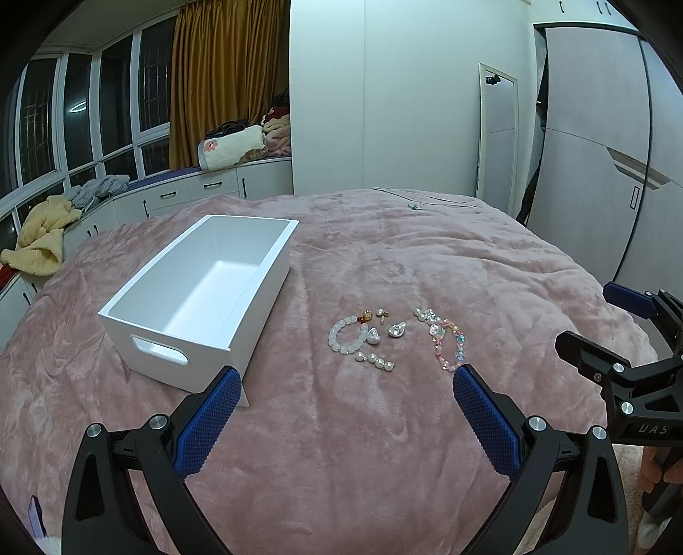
- Would you say the point at <513, 336> sits under 0.2 m away from the camera?
A. Yes
B. No
- B. No
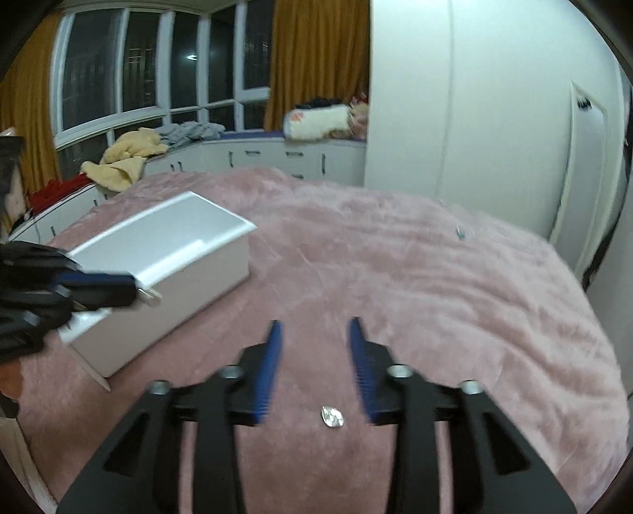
- Would you say the point at <428, 218> sits under 0.3 m away from the camera?
A. Yes
B. No
- B. No
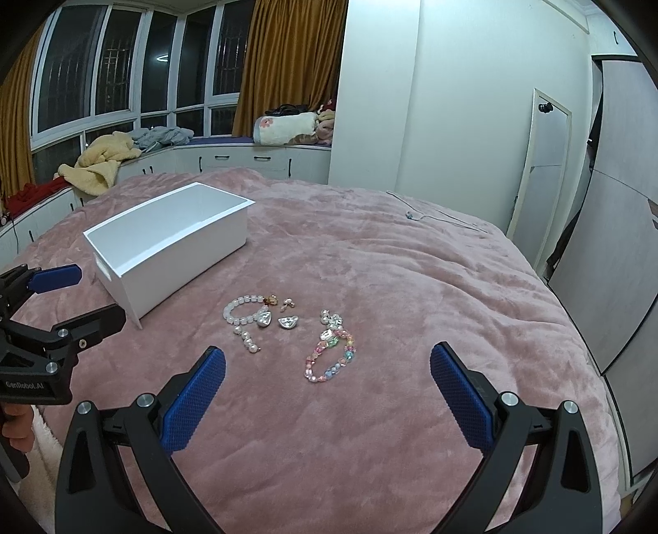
- Would you say the point at <154, 149> sits under 0.96 m away from the camera?
A. No
B. Yes
- A. No
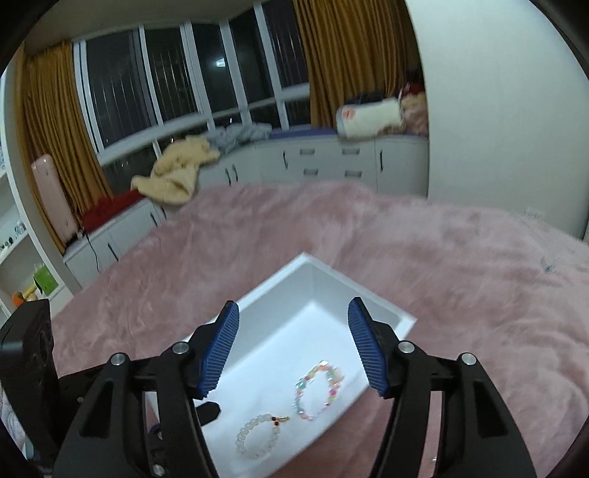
- Would you say the point at <268, 139> sits under 1.3 m away from the camera?
A. Yes
B. No
- B. No
